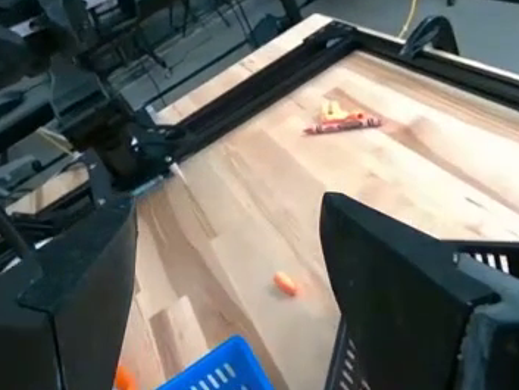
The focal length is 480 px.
[INFO] measured fingertip distance to the black basket located at (513, 256) (cm): 27.8
[INFO] the blue basket located at (227, 374) distance (gripper tips) (cm): 27.7
